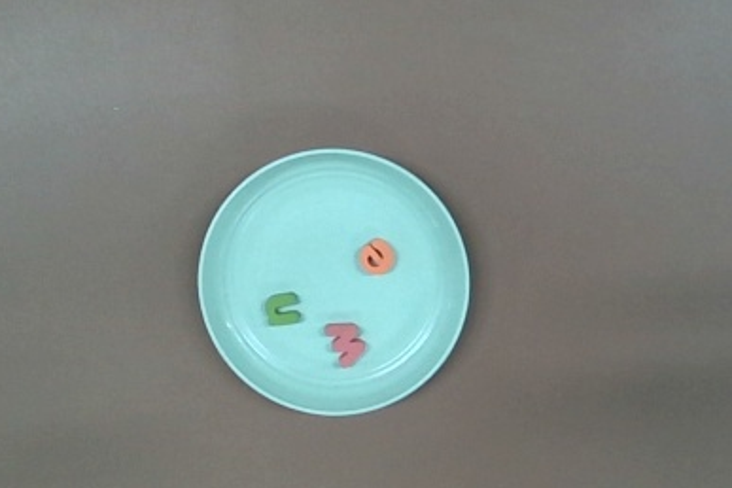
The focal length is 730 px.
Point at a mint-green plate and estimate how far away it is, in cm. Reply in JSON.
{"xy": [292, 227], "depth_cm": 55.1}
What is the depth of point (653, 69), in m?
0.531
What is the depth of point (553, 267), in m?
0.556
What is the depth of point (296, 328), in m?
0.564
